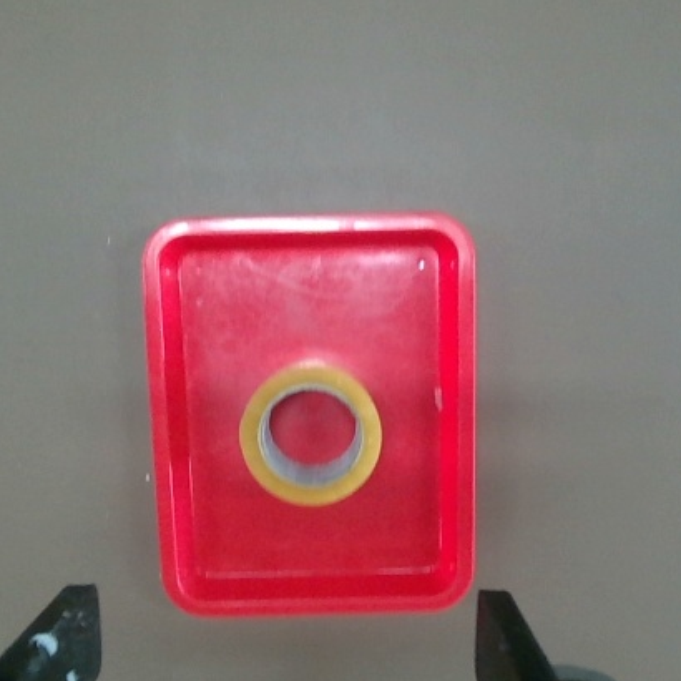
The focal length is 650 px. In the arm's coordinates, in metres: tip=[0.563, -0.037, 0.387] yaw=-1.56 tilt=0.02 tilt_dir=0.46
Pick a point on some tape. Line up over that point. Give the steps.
Tape: at (301, 484)
Spot straight below the gripper: (322, 394)
Gap right in the picture ≈ -0.017 m
Gap up in the picture ≈ -0.067 m
Picture right, in the arm's axes = (cos(yaw), sin(yaw)) = (cos(-1.56), sin(-1.56)) = (0.011, -1.000)
Picture up, in the arm's axes = (-sin(yaw), cos(yaw)) = (1.000, 0.011)
Move = gap right * picture right + gap up * picture up = -0.017 * (0.011, -1.000) + (-0.067) * (1.000, 0.011) = (-0.067, 0.016) m
Goal = tip + move = (0.563, -0.037) + (-0.067, 0.016) = (0.496, -0.021) m
Distance to move = sqrt((-0.067)^2 + 0.016^2) = 0.069 m
Lined up to begin with (within 0.02 m)? 0.069 >= 0.02, so no
